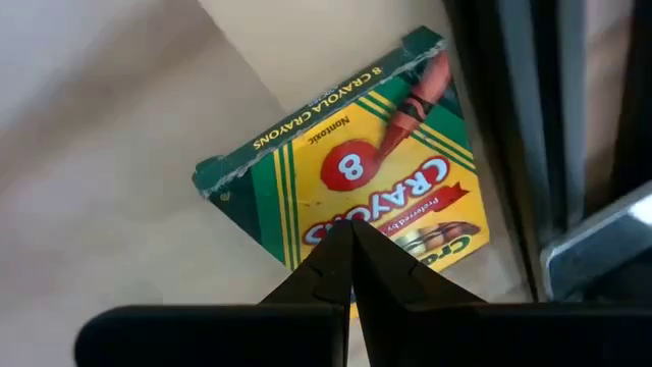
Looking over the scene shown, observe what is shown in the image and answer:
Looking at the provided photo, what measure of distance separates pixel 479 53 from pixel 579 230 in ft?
0.314

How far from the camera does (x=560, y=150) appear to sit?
10.8 centimetres

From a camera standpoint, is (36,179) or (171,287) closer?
(36,179)

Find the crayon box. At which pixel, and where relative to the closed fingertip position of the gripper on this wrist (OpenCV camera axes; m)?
(352, 194), offset (-0.002, -0.015, -0.011)

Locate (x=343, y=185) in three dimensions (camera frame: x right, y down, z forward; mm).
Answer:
(6, 1, 96)

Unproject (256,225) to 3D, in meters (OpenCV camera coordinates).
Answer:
(-0.020, 0.013, 0.098)

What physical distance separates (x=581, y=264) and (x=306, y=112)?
146 mm

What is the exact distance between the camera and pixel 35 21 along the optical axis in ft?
0.202

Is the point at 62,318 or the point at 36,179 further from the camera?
the point at 62,318

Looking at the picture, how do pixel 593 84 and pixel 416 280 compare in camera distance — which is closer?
pixel 416 280

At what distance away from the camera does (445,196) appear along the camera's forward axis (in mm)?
108

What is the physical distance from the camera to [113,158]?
8.1cm

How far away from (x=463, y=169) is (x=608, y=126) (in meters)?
0.068

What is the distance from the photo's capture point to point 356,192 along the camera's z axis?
3.88 inches

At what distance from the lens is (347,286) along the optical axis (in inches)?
2.57

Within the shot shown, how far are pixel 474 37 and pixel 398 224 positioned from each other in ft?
0.193

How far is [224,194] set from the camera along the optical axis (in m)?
0.089

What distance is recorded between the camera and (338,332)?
3.5 centimetres
